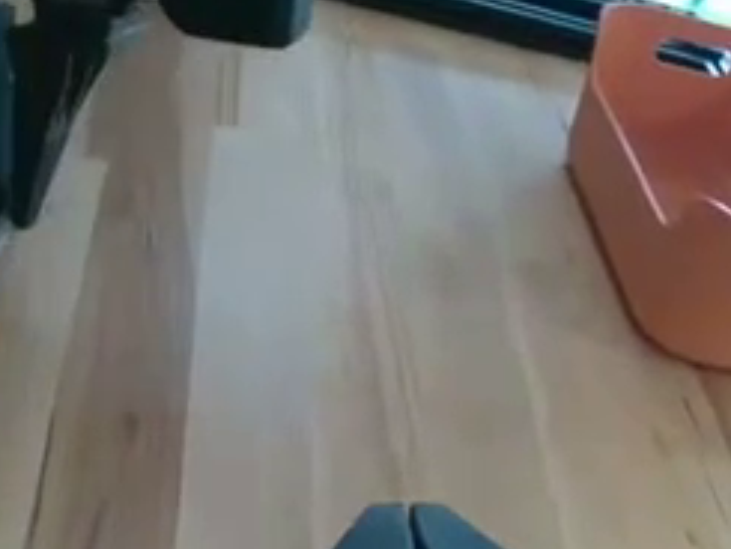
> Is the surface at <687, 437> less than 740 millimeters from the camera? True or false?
true
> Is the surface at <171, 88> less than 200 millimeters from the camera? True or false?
false
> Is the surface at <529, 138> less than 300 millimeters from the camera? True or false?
false
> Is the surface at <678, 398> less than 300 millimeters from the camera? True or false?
false
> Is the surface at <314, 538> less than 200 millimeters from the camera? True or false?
false
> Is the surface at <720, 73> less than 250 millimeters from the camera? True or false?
false
